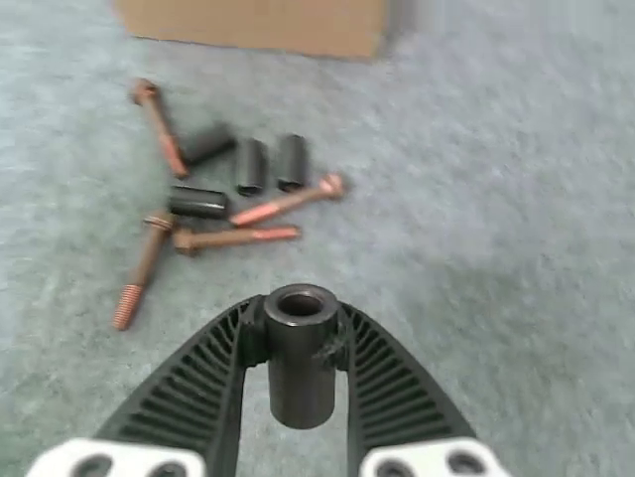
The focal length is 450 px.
- What distance is there between the grey table located at 496,199 and the black cylindrical sleeve located at 301,378? Round it.
- 9 inches.
- What distance is there between the spot at pixel 417,406 and the spot at pixel 529,334? Round it.
- 8 inches.
- What distance is there between the spot at pixel 92,387 and the spot at pixel 563,243? Round it.
- 12 inches.
- What distance is there between the spot at pixel 526,373 and the spot at pixel 149,97? Round it.
- 12 inches.
- closest to cam between the black cylindrical sleeve located at 301,378 and the spot at pixel 526,373?
- The black cylindrical sleeve located at 301,378.
- Say whether the grey table located at 496,199 is located less than 5.2 inches from the camera that shot this. True or false?
- False.
- Say the depth of the spot at pixel 417,406. Round it.
- 4 inches.
- checking depth order, the spot at pixel 149,97 or the spot at pixel 92,387 nearer the camera?
- The spot at pixel 92,387.
